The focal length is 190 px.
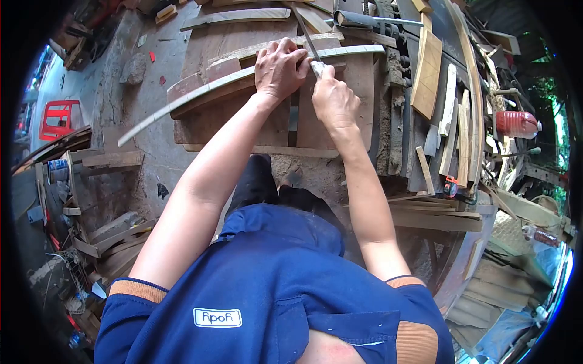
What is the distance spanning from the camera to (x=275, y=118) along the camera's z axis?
1.248 ft

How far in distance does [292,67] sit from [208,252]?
308mm

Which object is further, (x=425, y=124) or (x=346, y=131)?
(x=425, y=124)

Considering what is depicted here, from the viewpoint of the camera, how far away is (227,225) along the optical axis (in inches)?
15.21

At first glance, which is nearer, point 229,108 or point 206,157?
point 206,157

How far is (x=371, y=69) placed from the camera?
36.4cm

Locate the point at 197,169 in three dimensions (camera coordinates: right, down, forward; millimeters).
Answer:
(-123, -17, 206)

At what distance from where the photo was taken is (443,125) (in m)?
0.45

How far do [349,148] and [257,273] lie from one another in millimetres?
219

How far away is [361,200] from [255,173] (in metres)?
0.43

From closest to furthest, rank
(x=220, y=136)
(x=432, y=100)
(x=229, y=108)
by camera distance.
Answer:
(x=220, y=136) → (x=229, y=108) → (x=432, y=100)

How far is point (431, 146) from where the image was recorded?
44.9 cm

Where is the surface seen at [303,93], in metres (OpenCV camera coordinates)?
(0.014, -0.197, 0.372)

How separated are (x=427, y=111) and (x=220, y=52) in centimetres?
57.7

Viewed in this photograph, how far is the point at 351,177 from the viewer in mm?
292

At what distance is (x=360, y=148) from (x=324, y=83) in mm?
127

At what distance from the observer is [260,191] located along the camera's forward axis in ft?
1.77

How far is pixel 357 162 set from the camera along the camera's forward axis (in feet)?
0.92

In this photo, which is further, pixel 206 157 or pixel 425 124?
pixel 425 124

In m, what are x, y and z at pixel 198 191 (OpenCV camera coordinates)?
(-0.117, 0.009, 0.200)

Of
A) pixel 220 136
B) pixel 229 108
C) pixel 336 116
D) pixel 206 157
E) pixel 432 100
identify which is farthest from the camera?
pixel 432 100

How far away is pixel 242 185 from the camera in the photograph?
1.913 feet

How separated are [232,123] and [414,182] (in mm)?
518
